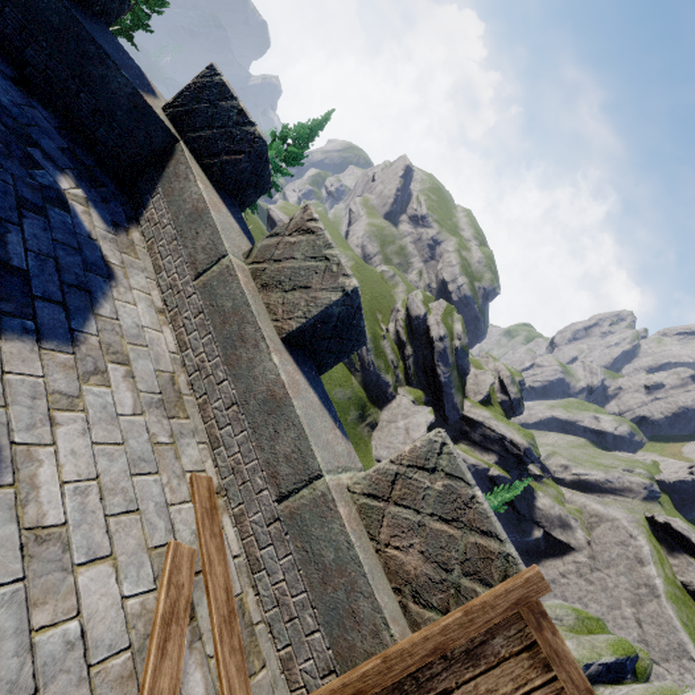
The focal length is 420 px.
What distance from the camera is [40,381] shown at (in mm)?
3212

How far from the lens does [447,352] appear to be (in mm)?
56637

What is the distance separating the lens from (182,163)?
219 inches

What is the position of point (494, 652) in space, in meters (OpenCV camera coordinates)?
(0.98, 2.01, 2.88)

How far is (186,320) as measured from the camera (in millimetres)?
4882

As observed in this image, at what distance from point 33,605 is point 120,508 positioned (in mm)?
773

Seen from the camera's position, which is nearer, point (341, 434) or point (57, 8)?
point (341, 434)

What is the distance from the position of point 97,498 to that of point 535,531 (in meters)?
67.3

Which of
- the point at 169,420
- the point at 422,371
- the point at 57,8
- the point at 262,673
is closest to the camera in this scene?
the point at 262,673

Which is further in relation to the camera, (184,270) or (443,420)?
(443,420)

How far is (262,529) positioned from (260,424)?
0.92 metres

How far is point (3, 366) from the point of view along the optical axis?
9.93 ft

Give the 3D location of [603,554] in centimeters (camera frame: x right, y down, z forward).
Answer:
(3285, 2635, 5460)

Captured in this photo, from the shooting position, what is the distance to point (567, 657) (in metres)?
2.76

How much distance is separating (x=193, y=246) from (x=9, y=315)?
2151 millimetres

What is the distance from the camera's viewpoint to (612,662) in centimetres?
1977

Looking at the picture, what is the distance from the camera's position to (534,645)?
2.84 m

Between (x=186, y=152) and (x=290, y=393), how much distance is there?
12.4 ft

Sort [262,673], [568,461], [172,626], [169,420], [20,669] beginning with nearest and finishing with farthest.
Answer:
[20,669] → [172,626] → [262,673] → [169,420] → [568,461]

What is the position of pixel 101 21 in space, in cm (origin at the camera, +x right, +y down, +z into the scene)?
(-340, -452, 573)

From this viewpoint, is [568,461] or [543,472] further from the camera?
[568,461]

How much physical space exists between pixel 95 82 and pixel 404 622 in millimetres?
6973

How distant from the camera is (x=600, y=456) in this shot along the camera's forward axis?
3011 inches
